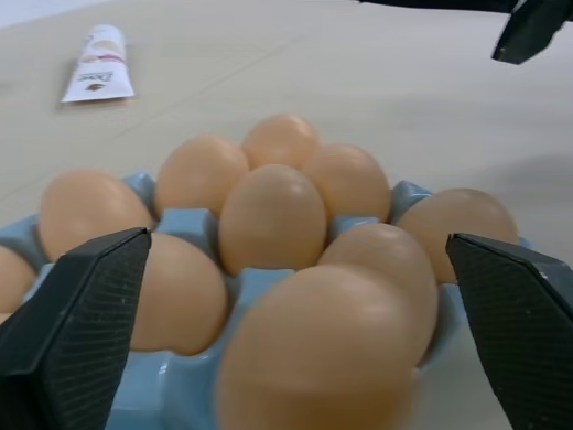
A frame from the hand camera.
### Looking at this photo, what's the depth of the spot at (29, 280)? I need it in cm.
Its depth is about 14.8 centimetres.

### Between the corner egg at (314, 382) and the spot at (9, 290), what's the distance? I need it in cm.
That's roughly 11.0 centimetres.

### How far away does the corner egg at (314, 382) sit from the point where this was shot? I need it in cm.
It's 9.2 centimetres away.

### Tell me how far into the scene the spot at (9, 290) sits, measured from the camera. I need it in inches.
Its depth is about 5.5 inches.

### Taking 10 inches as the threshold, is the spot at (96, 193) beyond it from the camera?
Nope.

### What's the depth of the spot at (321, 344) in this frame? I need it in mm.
95 millimetres or so.

